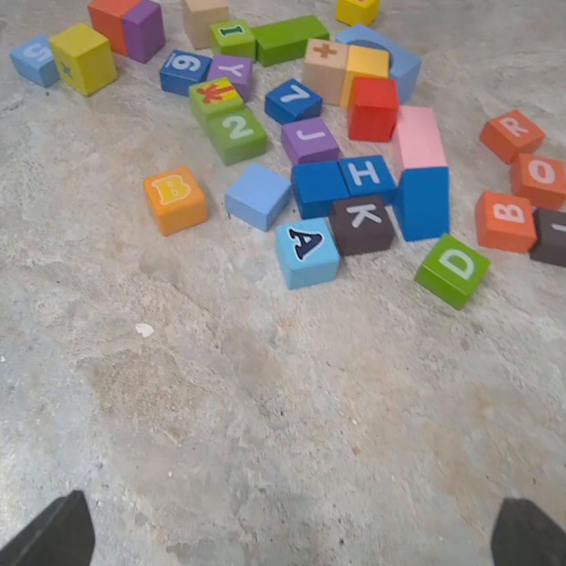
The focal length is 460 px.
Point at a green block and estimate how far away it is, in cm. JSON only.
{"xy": [454, 268], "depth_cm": 26.2}
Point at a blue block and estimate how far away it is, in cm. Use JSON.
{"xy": [306, 250], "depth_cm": 25.7}
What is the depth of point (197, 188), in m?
0.277
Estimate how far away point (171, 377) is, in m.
0.232
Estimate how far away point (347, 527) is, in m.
0.200
